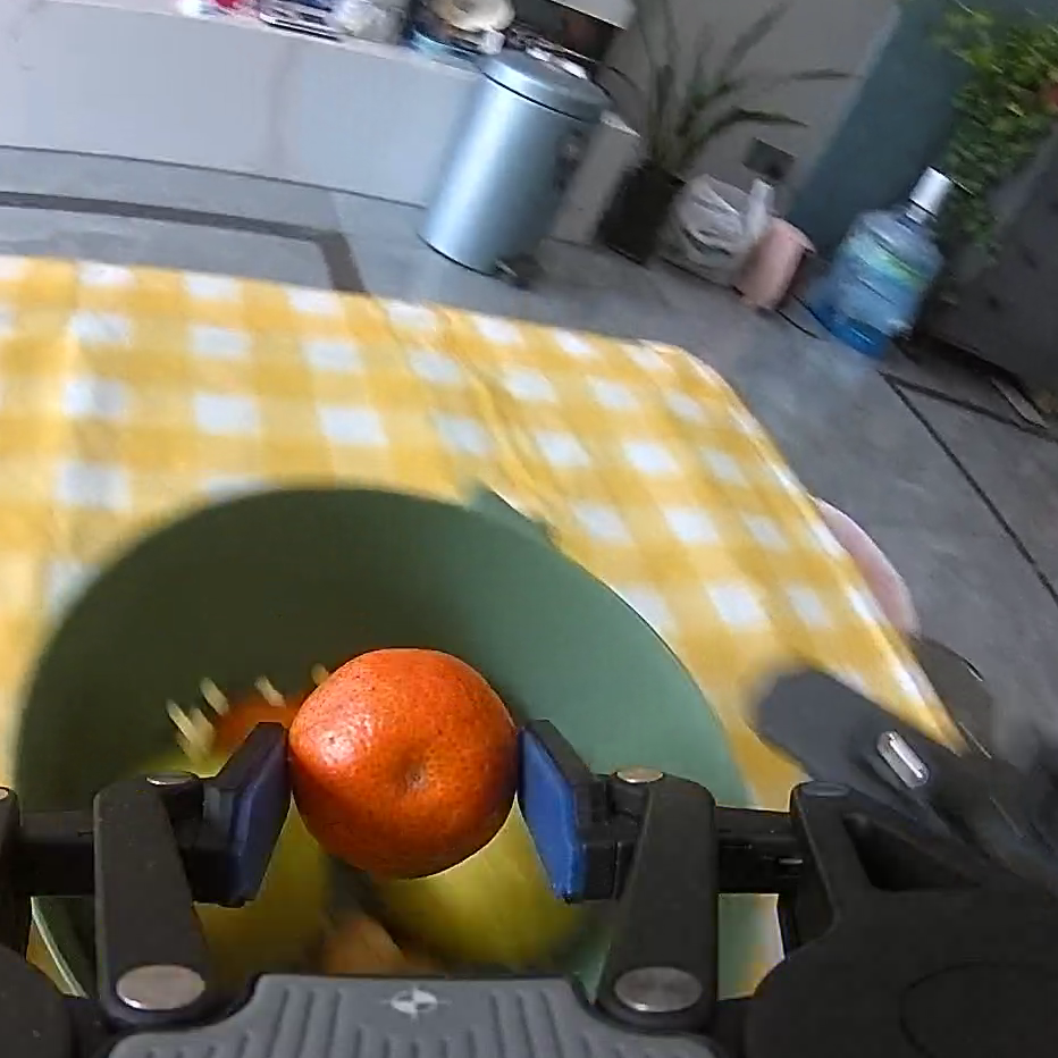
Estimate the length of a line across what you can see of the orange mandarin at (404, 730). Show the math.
True size ≈ 4.0 cm
Edges: (404, 648), (404, 880)
Size in the image = 880 − 648 = 232 px
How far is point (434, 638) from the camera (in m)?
0.281
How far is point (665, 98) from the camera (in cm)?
166.5
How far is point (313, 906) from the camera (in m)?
0.189
